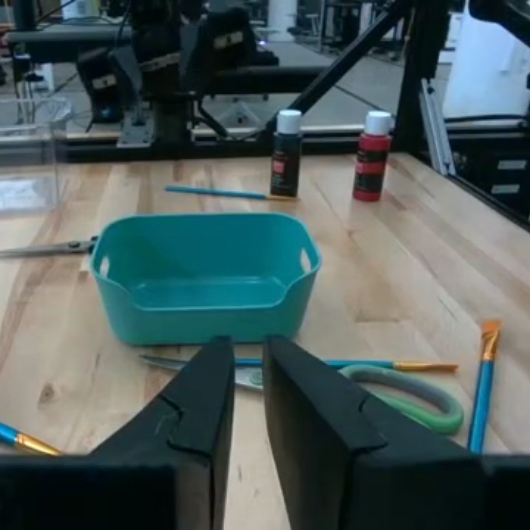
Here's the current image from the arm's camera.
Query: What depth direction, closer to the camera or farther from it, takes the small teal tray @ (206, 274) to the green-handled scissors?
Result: closer
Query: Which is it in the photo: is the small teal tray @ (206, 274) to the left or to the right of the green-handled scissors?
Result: left
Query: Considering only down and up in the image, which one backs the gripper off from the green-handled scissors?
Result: up
